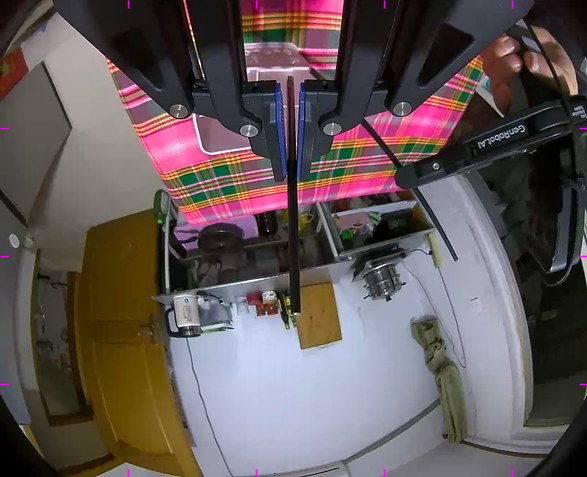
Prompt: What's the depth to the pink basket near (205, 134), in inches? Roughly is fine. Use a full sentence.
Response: From the lens, the pink basket near (205, 134) is about 10 inches away.

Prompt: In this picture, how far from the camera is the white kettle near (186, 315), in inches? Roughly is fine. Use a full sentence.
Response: The distance from the camera to the white kettle near (186, 315) is 42 inches.

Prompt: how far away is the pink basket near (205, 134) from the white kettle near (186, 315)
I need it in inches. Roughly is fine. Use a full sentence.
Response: The straight-line distance between the white kettle near (186, 315) and the pink basket near (205, 134) is 43 inches.

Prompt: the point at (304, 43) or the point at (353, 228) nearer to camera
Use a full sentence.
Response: Of the point at (304, 43) and the point at (353, 228), the camera is closer to the point at (304, 43).

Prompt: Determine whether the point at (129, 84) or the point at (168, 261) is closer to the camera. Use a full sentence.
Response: Of the point at (129, 84) and the point at (168, 261), the shallower in depth is the point at (129, 84).

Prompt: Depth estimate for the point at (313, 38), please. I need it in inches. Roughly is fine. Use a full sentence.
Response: The estimated depth of the point at (313, 38) from the camera is 10 inches.

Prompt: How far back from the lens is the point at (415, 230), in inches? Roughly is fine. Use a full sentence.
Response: Relative to the camera, the point at (415, 230) sits at a depth of 58 inches.

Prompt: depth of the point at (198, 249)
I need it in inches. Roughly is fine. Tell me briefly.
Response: The point at (198, 249) sits 59 inches from the camera.

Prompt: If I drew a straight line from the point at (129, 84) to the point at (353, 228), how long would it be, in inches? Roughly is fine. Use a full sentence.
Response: A straight line from the point at (129, 84) to the point at (353, 228) would be 51 inches long.

